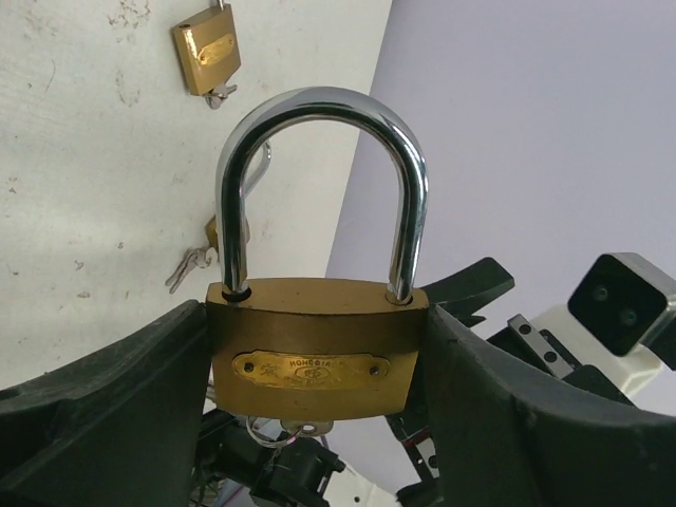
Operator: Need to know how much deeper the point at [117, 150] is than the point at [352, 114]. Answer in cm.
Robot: 21
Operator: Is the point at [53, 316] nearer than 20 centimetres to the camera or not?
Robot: No.
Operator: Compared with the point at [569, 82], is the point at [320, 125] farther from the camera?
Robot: No.
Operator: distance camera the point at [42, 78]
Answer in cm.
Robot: 26
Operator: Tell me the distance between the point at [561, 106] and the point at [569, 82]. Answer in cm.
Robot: 4
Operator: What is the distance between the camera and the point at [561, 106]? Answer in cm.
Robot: 75
